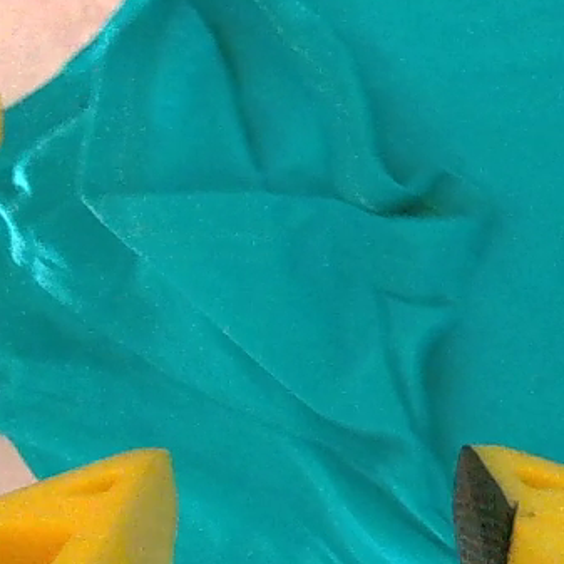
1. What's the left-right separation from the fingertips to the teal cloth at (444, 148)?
3.8 cm right
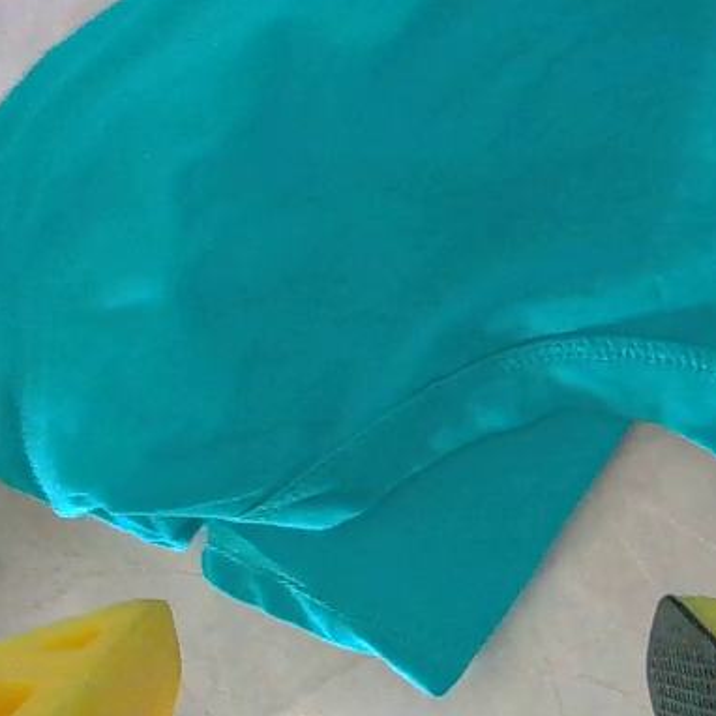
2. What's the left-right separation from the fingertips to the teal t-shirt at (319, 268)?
2.4 cm left
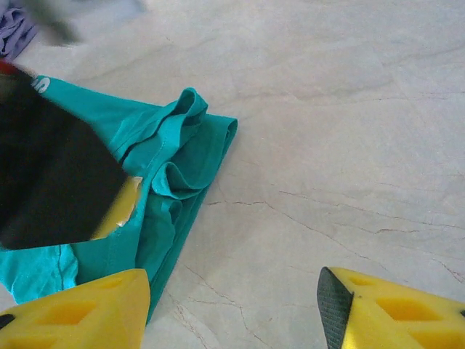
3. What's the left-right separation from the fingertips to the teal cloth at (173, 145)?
5.2 cm left
